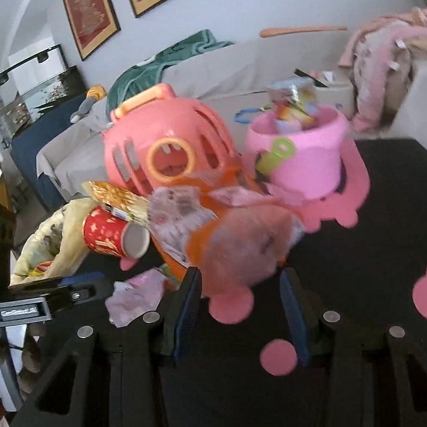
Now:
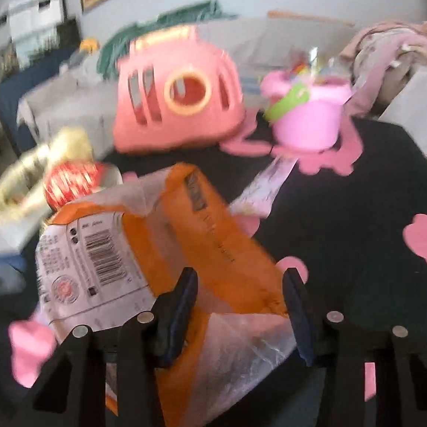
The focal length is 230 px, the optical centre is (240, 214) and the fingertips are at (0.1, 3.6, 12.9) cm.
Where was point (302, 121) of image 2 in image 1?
[295, 172]
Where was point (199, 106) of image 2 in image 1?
[185, 172]
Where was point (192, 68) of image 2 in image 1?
[170, 134]
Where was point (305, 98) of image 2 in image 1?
[290, 150]
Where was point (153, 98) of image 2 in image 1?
[138, 168]
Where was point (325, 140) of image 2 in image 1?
[325, 185]
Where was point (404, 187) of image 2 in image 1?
[417, 226]
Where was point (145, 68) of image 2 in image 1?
[125, 141]
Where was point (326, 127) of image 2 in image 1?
[322, 172]
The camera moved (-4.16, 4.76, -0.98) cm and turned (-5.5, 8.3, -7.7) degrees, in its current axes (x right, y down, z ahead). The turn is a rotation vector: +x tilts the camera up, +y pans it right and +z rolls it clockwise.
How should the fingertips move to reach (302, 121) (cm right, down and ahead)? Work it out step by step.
Same point in image 1: (295, 172)
Lens distortion: too large to triangulate
Estimated depth ≈ 24.3 cm
Right of the camera ≈ 7.2 cm
Down from the camera ≈ -10.7 cm
From the fingertips = (right, down, depth) - fingertips = (7.2, -10.7, 24.3) - (0.1, 3.6, 12.9) = (7.1, -14.3, 11.4) cm
Would the fingertips close on that exact spot? no
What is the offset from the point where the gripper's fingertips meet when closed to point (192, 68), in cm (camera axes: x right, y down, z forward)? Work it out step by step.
Same point in image 1: (170, 134)
Lens distortion: too large to triangulate
Estimated depth ≈ 22.7 cm
Right of the camera ≈ -5.7 cm
Down from the camera ≈ -17.2 cm
From the fingertips = (right, down, depth) - fingertips = (-5.7, -17.2, 22.7) - (0.1, 3.6, 12.9) = (-5.8, -20.8, 9.8) cm
Would the fingertips close on that exact spot? no
